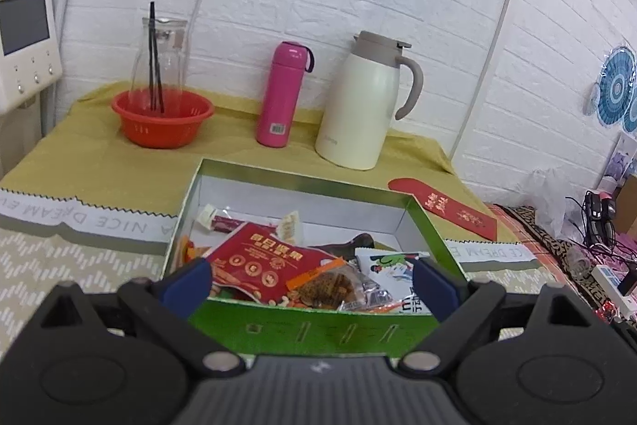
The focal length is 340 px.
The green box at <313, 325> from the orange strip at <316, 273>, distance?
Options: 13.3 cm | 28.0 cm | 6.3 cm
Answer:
6.3 cm
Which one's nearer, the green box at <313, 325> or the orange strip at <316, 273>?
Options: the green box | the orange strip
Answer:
the green box
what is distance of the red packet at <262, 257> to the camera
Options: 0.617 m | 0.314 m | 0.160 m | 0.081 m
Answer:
0.314 m
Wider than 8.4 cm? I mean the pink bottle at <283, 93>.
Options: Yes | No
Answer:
No
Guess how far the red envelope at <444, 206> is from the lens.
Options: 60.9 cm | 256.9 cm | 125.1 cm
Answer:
60.9 cm
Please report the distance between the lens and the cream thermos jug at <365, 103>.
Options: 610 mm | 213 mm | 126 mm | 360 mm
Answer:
610 mm
